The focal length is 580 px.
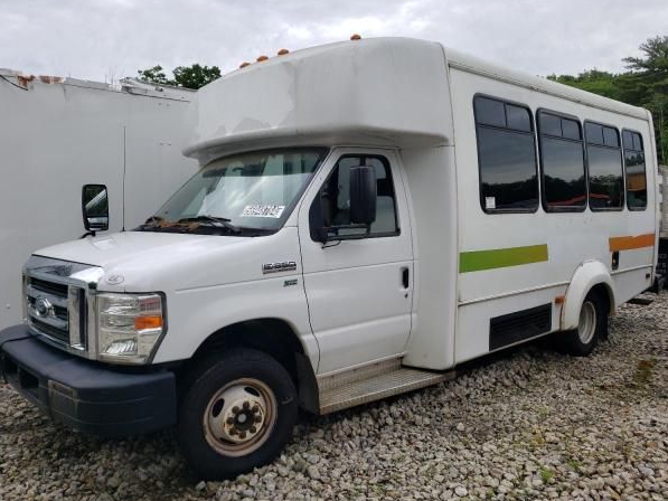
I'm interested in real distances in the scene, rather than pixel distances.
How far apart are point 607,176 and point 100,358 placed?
6239 millimetres

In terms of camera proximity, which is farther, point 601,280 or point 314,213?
point 601,280

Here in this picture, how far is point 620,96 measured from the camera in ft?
175

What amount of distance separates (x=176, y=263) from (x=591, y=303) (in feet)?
17.4

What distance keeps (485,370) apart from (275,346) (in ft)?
8.93

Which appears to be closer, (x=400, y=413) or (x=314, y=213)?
(x=314, y=213)

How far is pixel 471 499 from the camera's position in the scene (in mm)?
3661

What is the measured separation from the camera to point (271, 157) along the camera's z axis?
4609mm

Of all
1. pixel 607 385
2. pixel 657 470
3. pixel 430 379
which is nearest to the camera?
pixel 657 470

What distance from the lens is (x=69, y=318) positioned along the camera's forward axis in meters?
3.59

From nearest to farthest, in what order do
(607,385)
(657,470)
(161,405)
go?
(161,405) → (657,470) → (607,385)

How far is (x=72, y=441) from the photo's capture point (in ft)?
14.5

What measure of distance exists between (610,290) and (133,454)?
18.4 ft

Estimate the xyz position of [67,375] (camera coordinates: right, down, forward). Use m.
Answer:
(-1.58, 0.74, 3.44)

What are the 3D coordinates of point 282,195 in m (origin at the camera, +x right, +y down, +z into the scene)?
(-0.38, -0.41, 4.22)

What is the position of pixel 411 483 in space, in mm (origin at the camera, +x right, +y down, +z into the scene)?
(511, 1545, 3845)

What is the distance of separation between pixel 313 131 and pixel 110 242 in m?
1.71

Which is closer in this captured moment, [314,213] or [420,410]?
[314,213]

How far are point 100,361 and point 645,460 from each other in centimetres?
375

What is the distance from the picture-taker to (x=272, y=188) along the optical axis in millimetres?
4322

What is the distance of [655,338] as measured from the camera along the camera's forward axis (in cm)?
753

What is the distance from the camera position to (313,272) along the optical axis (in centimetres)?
413

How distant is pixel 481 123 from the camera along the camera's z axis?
5.24 metres
